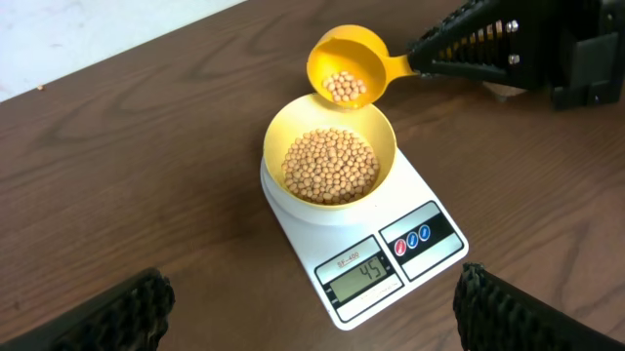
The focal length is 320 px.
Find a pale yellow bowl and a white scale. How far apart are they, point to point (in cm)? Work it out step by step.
Pale yellow bowl: pixel (311, 113), depth: about 32.2 cm
White scale: pixel (374, 248), depth: about 30.7 cm
Difference across the image: about 14.7 cm
Depth difference = 32.2 - 30.7 = 1.5 cm
Total distance = sqrt(difference across the image^2 + depth difference^2) = sqrt(14.7^2 + 1.5^2) = 14.8 cm
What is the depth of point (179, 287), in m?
0.316
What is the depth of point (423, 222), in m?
0.317
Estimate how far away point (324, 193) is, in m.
0.298
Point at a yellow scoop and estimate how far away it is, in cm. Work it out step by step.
Position in the image: (350, 50)
Edges: (332, 29), (377, 98)
Size in the image = sqrt((377 - 332)^2 + (98 - 29)^2) = 82 px
Physical size: about 6.3 cm
Distance = focal length * physical size / size in the image = 320 * 6.3 / 82 = 24.6 cm
